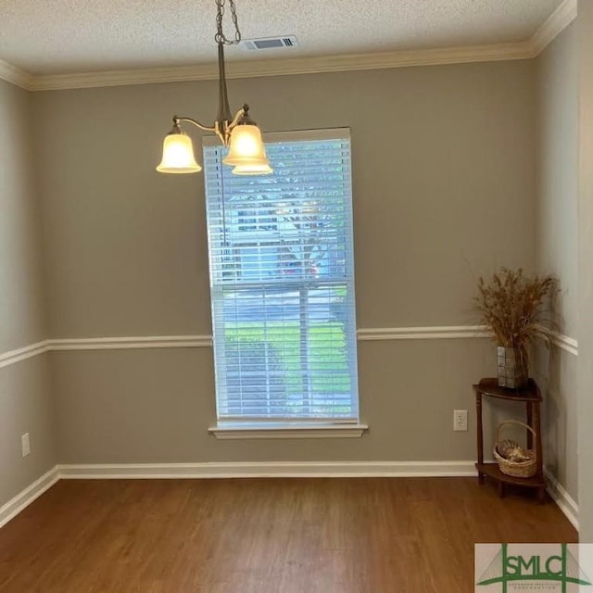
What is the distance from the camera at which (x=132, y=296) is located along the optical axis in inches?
136

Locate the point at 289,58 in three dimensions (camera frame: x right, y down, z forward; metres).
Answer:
(-0.04, -1.33, 3.20)

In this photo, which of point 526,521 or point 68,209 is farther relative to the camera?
point 68,209

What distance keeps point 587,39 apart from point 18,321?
9.89ft

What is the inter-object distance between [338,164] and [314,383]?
1.29 meters

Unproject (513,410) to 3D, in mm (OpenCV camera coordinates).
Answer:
(1255, 661, 3303)

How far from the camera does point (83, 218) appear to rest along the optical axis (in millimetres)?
3441

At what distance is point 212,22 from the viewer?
267 centimetres

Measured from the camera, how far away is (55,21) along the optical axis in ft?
8.50

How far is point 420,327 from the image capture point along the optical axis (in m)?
3.33

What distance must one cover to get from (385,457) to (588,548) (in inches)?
68.6

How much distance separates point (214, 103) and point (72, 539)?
8.09 ft

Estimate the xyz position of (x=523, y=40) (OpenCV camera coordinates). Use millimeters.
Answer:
(1209, -1367, 3051)

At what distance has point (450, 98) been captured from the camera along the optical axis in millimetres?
3205

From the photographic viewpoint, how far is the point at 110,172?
3396 millimetres

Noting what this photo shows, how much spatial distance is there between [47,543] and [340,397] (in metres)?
1.72

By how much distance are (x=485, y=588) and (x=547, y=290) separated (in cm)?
151

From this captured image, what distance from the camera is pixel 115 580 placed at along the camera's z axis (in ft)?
8.07

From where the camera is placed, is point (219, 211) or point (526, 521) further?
point (219, 211)

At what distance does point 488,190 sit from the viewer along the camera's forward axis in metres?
3.22
